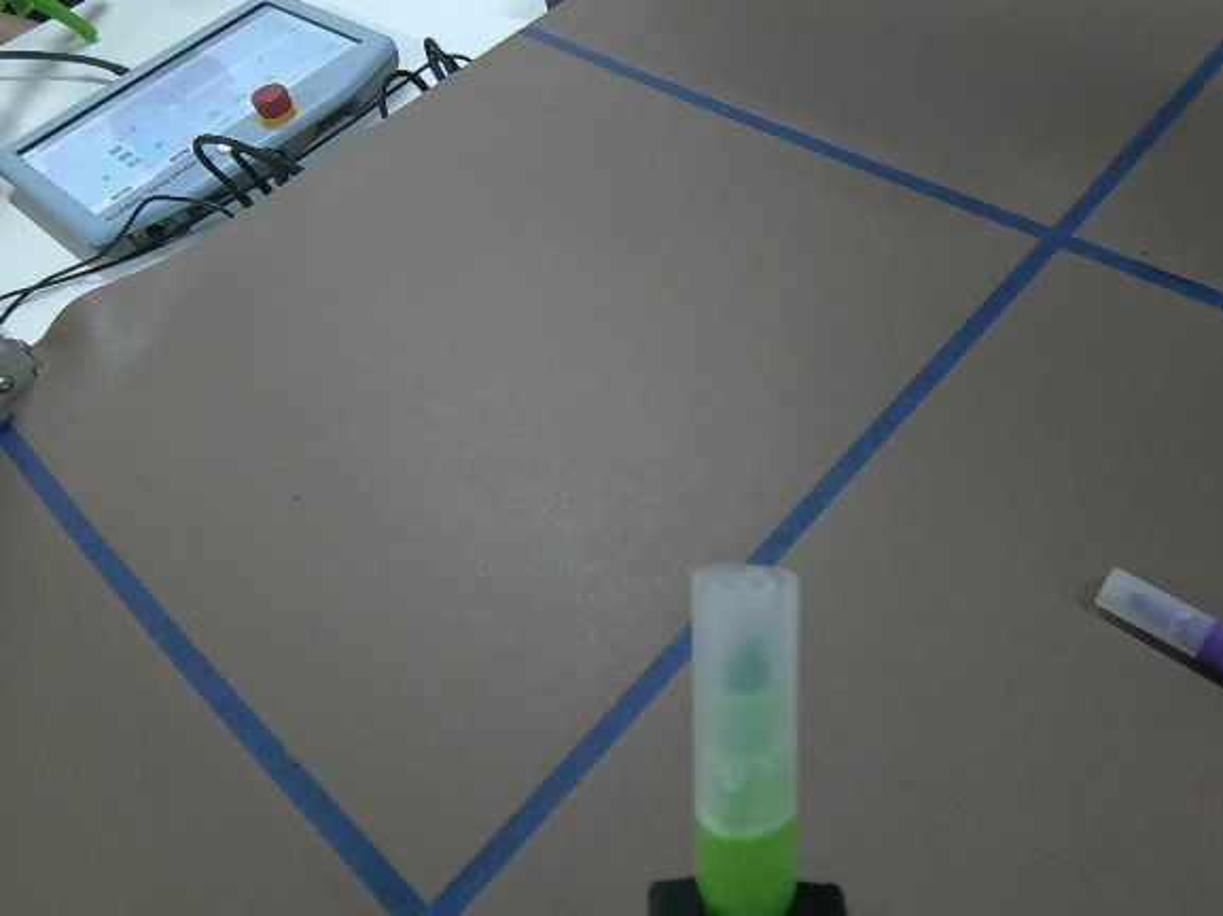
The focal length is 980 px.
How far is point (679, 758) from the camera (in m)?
0.340
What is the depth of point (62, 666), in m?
0.401
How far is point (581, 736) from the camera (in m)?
0.350
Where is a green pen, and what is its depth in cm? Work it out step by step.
Position in the image: (747, 607)
Endpoints: (694, 740), (795, 740)
Span in the image = 795 - 694 = 101 px
True span ~ 1.6 cm
Depth = focal length * true span / span in the image = 980 * 1.6 / 101 = 15.5 cm
